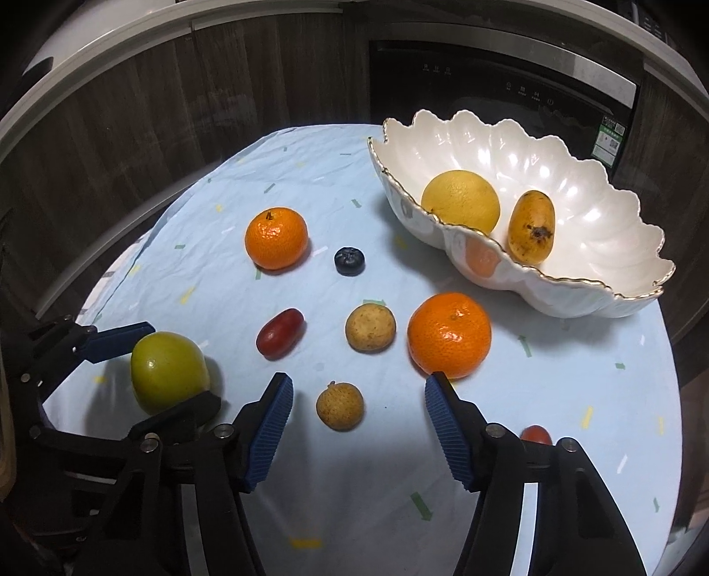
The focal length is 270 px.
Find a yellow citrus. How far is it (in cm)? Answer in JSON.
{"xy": [460, 202], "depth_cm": 15.6}
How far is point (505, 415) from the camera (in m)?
0.124
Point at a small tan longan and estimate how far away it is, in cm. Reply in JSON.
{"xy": [340, 406], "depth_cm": 11.8}
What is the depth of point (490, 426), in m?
0.075
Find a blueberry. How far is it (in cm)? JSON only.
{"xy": [349, 261], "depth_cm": 18.4}
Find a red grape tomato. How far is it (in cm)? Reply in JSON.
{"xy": [279, 332], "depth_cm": 14.6}
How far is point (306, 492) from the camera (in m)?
0.107
